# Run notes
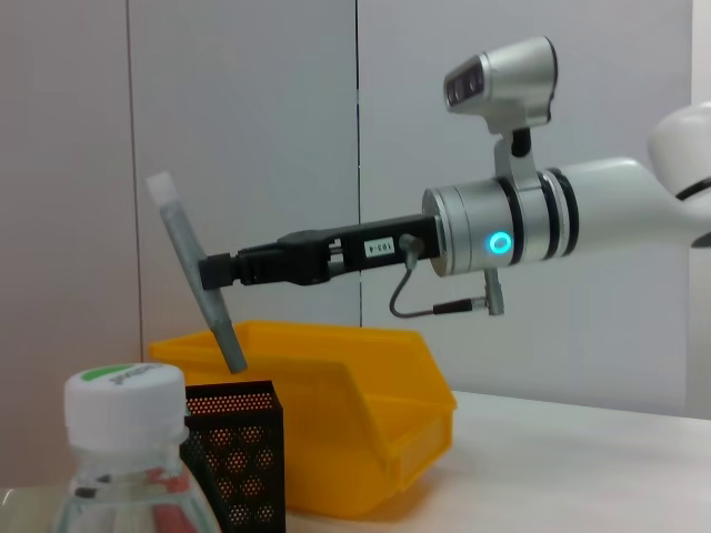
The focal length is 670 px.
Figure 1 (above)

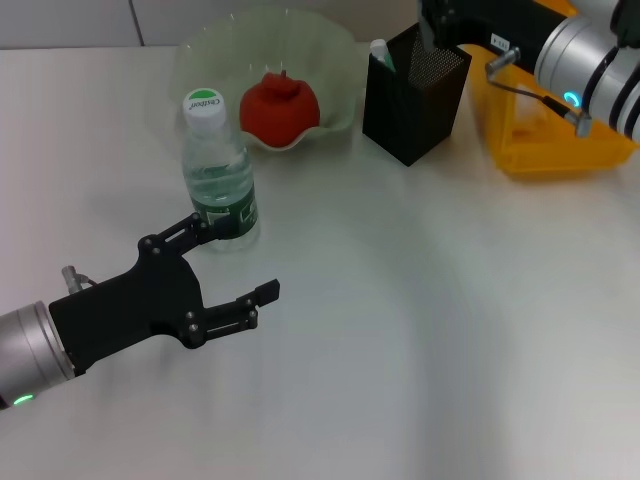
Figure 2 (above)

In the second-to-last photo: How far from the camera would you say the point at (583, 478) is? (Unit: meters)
approx. 0.579 meters

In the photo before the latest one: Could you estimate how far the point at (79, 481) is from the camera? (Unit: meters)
approx. 0.188 meters

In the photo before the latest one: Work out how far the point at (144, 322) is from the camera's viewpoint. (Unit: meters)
approx. 0.578 meters

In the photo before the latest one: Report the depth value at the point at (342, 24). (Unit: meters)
approx. 0.871 meters

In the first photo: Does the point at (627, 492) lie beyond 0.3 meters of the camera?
yes

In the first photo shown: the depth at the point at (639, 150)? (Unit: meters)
approx. 0.767 meters

